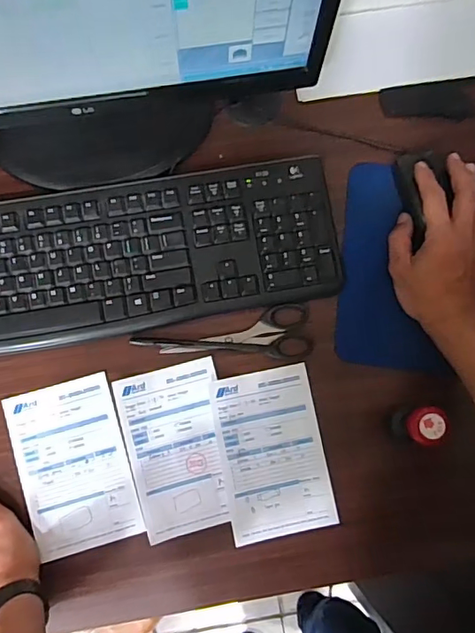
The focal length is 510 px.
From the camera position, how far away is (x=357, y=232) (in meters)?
0.55

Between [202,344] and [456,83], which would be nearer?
[202,344]

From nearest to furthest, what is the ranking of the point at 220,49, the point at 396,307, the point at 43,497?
the point at 220,49 → the point at 43,497 → the point at 396,307

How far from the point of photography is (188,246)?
1.710 ft

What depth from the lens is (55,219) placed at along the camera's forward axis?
51.8 centimetres

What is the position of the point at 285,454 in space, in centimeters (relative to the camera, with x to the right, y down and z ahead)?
(4.8, 14.0, 51.3)

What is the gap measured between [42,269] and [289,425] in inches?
11.62

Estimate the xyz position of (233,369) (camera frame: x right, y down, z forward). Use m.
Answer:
(-0.004, 0.055, 0.521)

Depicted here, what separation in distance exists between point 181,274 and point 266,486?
0.23 meters

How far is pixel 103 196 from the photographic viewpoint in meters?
0.53

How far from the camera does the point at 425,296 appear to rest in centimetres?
50.2

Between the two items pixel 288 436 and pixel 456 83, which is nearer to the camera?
pixel 288 436

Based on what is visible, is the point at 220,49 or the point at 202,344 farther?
the point at 202,344

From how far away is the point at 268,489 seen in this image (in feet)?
1.66

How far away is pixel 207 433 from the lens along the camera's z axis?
511 mm

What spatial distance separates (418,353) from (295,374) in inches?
5.31

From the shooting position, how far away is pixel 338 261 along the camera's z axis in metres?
0.53

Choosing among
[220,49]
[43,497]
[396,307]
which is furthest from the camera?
[396,307]

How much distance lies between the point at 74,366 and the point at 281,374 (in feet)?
0.69

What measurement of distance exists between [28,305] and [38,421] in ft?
0.38

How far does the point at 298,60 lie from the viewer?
460 mm

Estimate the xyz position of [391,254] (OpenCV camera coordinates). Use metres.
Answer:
(0.158, -0.063, 0.528)

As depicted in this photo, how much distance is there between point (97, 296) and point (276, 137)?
259 millimetres
